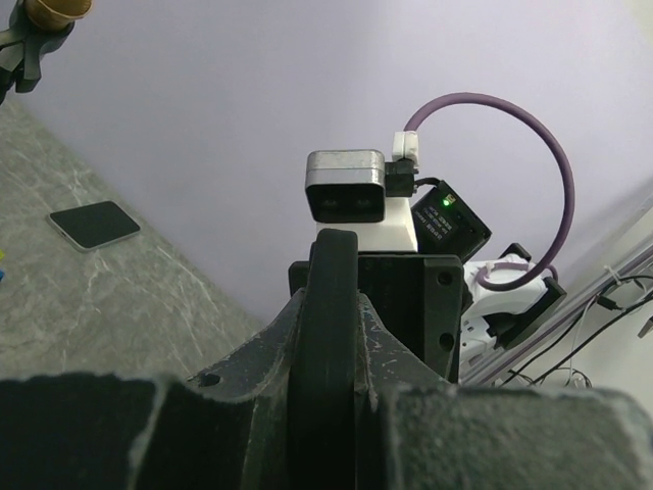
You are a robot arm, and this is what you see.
What's the camera's distance to the surface at (x=638, y=272)? A rough figure will do.
About 76 centimetres
From where this photo was taken, how far away is the surface at (x=601, y=341)? A rough figure will do.
About 100 centimetres
Find the depth of the surface at (x=644, y=342). A rough figure will do.
About 100 centimetres
Now find how far the surface at (x=644, y=342) is from the surface at (x=118, y=27). A rough figure will do.
About 128 centimetres
